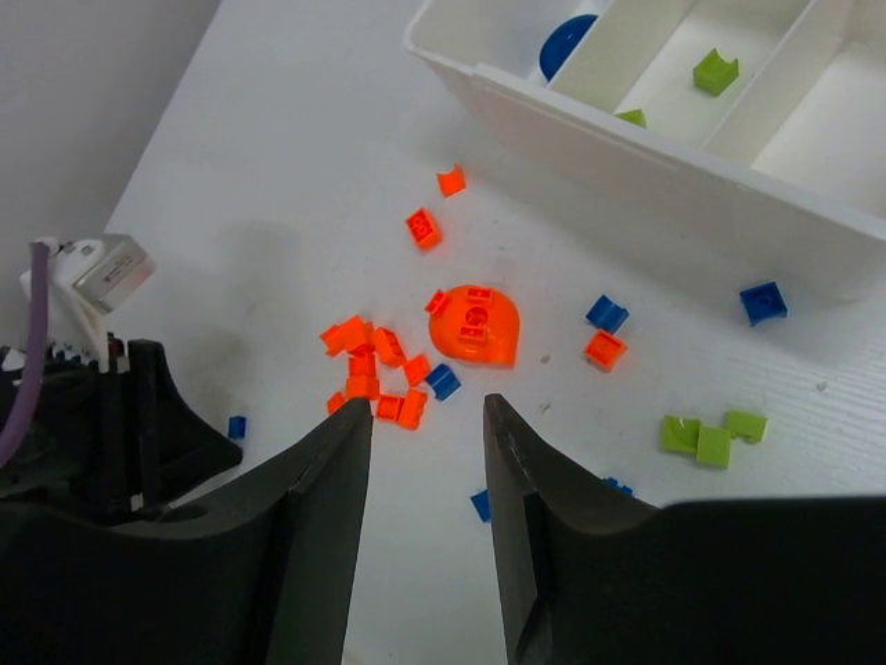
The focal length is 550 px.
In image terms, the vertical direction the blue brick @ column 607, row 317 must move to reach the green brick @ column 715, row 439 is down.
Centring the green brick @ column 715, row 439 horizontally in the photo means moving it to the left.
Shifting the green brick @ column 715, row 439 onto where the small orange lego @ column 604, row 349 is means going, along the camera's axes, 40 mm left, 40 mm up and 38 mm forward.
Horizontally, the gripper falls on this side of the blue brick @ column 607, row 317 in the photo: left
